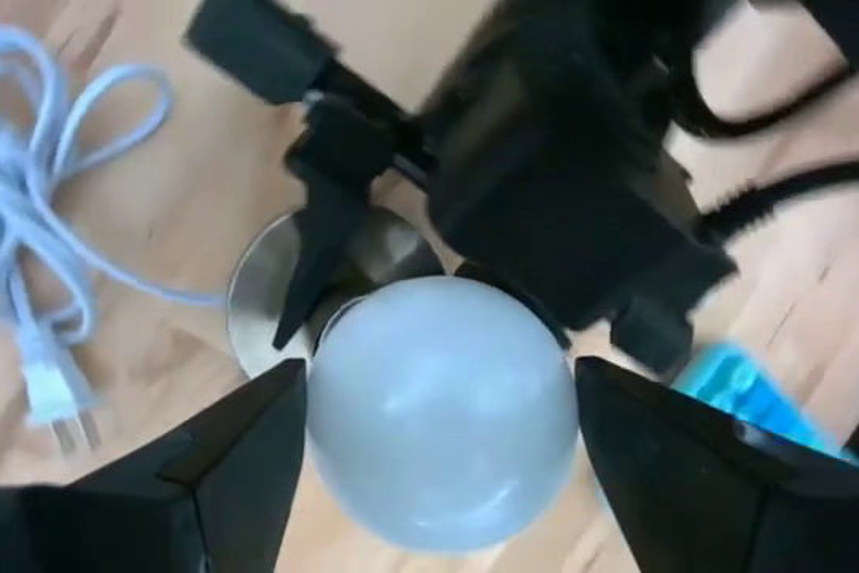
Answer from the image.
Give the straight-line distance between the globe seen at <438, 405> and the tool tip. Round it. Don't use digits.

Two centimetres.

